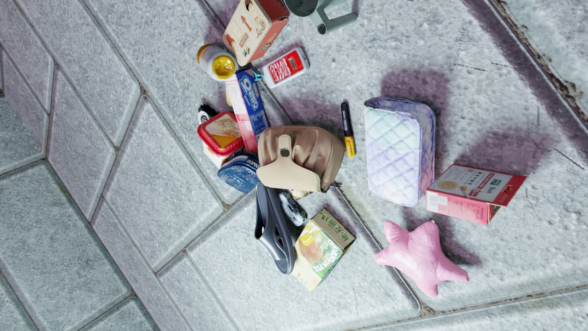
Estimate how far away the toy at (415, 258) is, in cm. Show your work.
Opposite edges: (384, 222), (468, 280)
Real span across the view ≈ 21.0 cm
Span in pixels = √((468 − 384)² + (280 − 222)²) = 102 px
Focal length ≈ 420 px
Distance = focal length × real span ÷ span in pixels = 420 × 21.0 ÷ 102 = 86.5 cm
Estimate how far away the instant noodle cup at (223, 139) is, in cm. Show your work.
Opposite edges: (211, 117), (231, 157)
Real span across the view ≈ 12.2 cm
Span in pixels = √((231 − 211)² + (157 − 117)²) = 45 px
Distance = focal length × real span ÷ span in pixels = 420 × 12.2 ÷ 45 = 113.9 cm
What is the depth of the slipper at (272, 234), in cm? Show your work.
Opposite edges: (258, 183), (287, 274)
Real span across the view ≈ 26.0 cm
Span in pixels = √((287 − 258)² + (274 − 183)²) = 96 px
Distance = focal length × real span ÷ span in pixels = 420 × 26.0 ÷ 96 = 113.8 cm
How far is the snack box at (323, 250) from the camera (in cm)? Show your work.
Opposite edges: (339, 221), (294, 276)
Real span across the view ≈ 18.5 cm
Span in pixels = √((339 − 294)² + (276 − 221)²) = 71 px
Distance = focal length × real span ÷ span in pixels = 420 × 18.5 ÷ 71 = 109.4 cm
